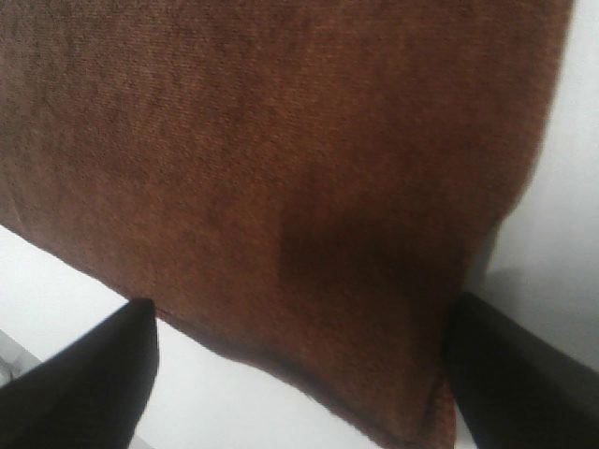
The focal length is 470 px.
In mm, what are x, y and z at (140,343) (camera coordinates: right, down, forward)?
(-35, 30, 105)

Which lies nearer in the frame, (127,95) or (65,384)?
(65,384)

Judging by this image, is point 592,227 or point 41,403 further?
point 592,227

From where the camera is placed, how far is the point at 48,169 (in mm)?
211

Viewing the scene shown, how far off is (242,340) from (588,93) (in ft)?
0.409

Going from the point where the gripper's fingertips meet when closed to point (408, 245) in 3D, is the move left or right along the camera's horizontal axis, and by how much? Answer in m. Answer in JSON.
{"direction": "right", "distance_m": 0.028}

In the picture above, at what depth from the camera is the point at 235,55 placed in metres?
0.138

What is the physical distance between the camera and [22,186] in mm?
227

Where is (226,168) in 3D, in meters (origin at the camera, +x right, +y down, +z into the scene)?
(-0.023, -0.013, 0.150)

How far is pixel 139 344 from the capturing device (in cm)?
10.4

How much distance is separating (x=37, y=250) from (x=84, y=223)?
5.5cm

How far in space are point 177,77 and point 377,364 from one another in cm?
10.9

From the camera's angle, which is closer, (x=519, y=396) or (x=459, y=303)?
(x=519, y=396)

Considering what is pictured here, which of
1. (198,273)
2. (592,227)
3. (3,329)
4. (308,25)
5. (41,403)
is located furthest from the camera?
(3,329)

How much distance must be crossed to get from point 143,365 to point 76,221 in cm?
12.2

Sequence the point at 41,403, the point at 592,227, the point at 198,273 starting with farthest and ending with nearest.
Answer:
the point at 198,273, the point at 592,227, the point at 41,403

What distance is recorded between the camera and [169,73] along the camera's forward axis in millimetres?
155

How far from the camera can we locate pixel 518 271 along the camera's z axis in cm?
10.9

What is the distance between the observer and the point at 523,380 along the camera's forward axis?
8.5cm

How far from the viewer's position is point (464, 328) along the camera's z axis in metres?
0.108

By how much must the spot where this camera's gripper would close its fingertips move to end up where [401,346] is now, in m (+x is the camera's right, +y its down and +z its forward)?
(0.028, 0.006, 0.007)

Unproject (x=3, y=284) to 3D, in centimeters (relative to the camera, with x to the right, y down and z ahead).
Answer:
(-16.9, 4.4, 27.0)

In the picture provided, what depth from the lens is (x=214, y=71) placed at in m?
0.144

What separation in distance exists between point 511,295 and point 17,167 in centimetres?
22.1

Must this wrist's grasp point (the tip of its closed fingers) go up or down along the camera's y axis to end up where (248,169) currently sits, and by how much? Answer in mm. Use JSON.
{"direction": "up", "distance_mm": 43}

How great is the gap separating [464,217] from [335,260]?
3.9 cm

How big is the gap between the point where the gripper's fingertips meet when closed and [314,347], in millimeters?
28
